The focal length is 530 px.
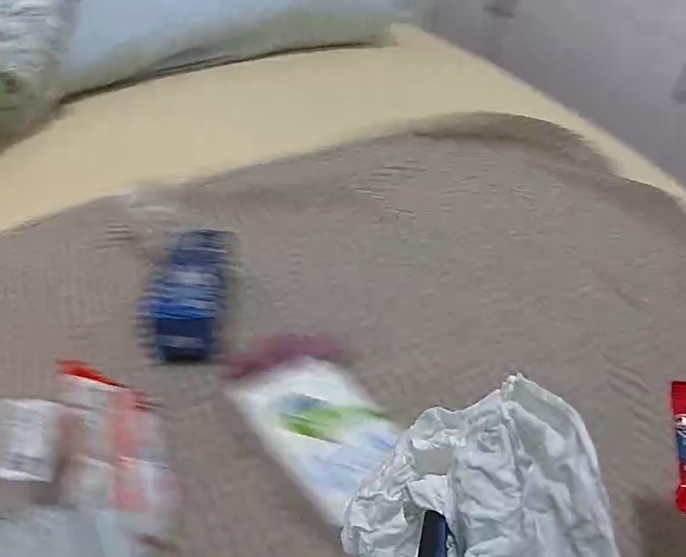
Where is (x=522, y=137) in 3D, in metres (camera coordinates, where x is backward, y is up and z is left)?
(-0.872, 0.254, -0.295)

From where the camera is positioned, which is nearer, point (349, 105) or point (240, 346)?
point (240, 346)

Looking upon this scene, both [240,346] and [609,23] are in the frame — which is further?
[609,23]

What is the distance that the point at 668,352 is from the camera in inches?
20.20

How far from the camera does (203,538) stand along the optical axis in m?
0.32

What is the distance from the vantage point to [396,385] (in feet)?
1.49

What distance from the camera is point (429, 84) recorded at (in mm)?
1125

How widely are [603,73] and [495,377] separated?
1.39 m

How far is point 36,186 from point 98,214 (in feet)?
0.60

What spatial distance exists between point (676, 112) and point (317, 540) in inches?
58.61

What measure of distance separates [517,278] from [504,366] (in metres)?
0.15

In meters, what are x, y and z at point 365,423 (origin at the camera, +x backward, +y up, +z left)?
(-0.344, -0.095, -0.014)

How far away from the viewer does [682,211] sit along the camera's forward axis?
75.3 cm

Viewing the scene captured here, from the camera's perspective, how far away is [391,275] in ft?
1.90

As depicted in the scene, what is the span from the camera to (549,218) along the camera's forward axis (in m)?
0.71

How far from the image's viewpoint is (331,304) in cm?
53.3

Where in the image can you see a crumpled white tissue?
(512,496)

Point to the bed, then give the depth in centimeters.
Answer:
(313, 106), 95.8 centimeters

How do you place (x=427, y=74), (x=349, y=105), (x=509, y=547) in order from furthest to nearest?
(x=427, y=74), (x=349, y=105), (x=509, y=547)
